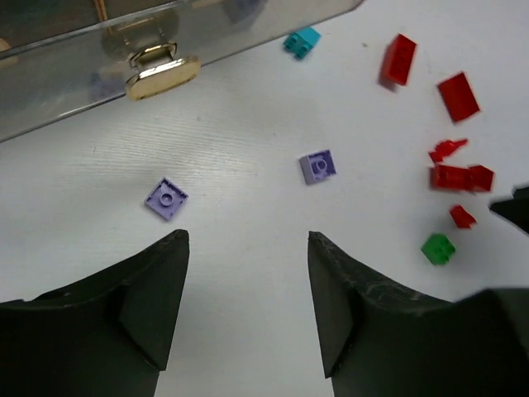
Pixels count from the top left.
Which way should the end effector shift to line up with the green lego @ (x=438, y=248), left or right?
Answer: right
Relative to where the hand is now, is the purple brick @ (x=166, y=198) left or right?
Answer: left
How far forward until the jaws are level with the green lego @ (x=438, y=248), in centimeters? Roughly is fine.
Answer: about 14 cm
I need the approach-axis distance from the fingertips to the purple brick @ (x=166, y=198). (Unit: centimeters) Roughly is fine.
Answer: about 13 cm
